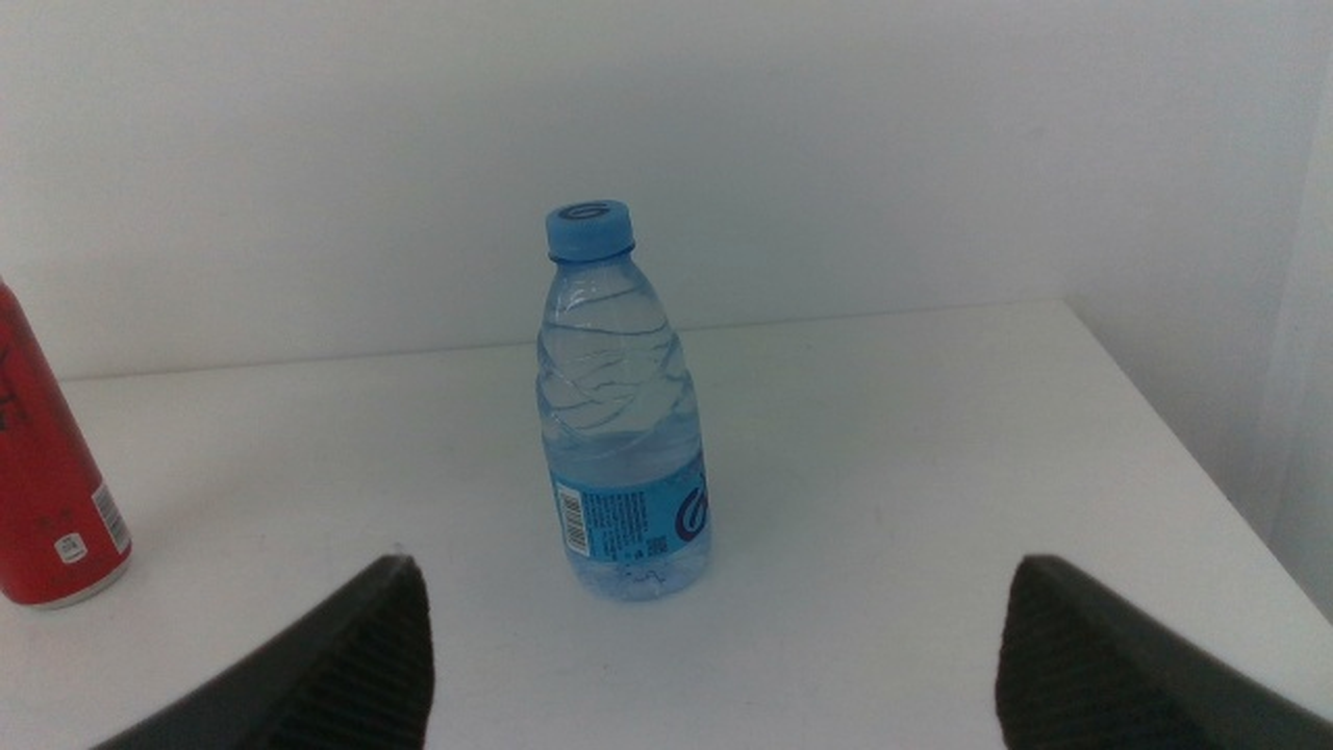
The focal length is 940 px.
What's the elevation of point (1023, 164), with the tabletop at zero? approximately 94 millimeters
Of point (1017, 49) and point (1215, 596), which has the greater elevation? point (1017, 49)
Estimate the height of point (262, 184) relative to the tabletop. approximately 128 millimeters
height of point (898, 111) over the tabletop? approximately 134 millimeters
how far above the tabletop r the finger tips approximately 172 millimeters
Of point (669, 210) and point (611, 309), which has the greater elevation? point (611, 309)
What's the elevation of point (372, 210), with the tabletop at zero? approximately 104 millimeters
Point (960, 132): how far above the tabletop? approximately 117 millimeters
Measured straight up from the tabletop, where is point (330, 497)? approximately 0 millimeters
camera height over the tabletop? approximately 253 millimeters
